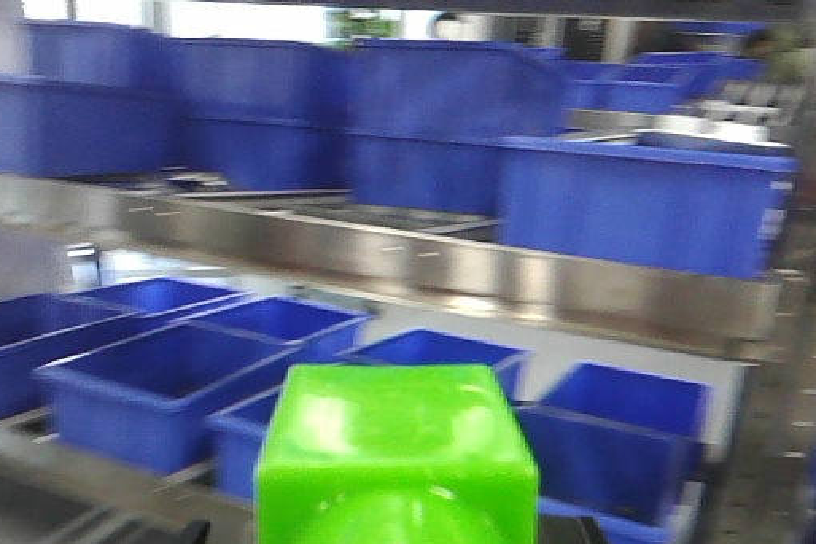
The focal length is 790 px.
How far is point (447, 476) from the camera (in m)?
0.094
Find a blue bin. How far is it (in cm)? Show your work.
Position in the image: (638, 205)
Endpoints: (502, 195), (768, 218)
Size in the image = √((768 − 502)² + (218 − 195)²) = 267 px
Real size ≈ 33.7 cm
Distance from the camera = focal length × real size / size in the image = 790 × 33.7 / 267 = 99.7 cm
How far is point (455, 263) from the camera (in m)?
0.981
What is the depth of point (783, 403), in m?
1.040
